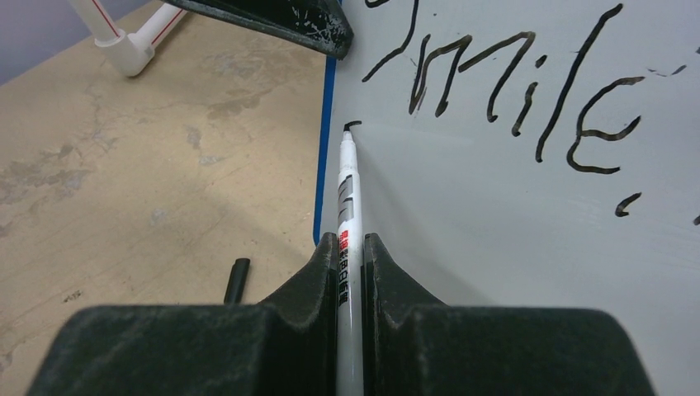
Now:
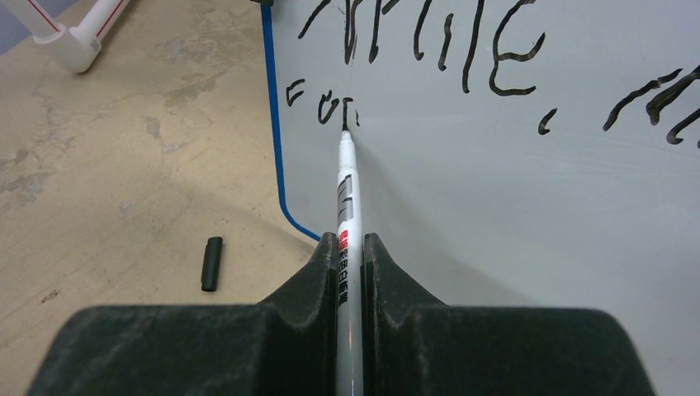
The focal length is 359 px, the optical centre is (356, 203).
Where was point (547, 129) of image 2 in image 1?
[626, 212]
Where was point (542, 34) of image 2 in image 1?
[638, 117]
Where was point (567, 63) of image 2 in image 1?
[661, 150]
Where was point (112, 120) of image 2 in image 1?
[155, 125]
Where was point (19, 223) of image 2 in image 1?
[54, 217]
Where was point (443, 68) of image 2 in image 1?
[517, 133]
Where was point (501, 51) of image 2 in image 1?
[586, 127]
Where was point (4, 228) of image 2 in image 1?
[40, 220]
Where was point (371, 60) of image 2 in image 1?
[437, 114]
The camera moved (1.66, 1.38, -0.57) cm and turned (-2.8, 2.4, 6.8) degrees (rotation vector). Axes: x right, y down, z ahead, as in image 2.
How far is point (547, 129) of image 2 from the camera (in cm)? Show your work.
Match in image 1: (626, 212)
Lens distortion: small
Corrected for the turn = (626, 212) rotated by (2.8, -2.4, -6.8) degrees = (602, 164)
Parallax in x = 602 - 547 = 55 px
Pixels from centre = 602 - 356 = 246 px
Depth = (focal length * move right - pixels from centre * move ahead) / parallax = (359 * 1.66 - 246 * (-0.57)) / 55 = (595.94 - (-140.22)) / 55 = 736.16 / 55 = 13.4 cm
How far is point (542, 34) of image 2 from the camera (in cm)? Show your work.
Match in image 1: (638, 117)
Lens distortion: small
Corrected for the turn = (638, 117) rotated by (2.8, -2.4, -6.8) degrees = (606, 70)
Parallax in x = 606 - 542 = 64 px
Pixels from centre = 606 - 356 = 250 px
Depth = (focal length * move right - pixels from centre * move ahead) / parallax = (359 * 1.66 - 250 * (-0.57)) / 64 = (595.94 - (-142.5)) / 64 = 738.44 / 64 = 11.5 cm
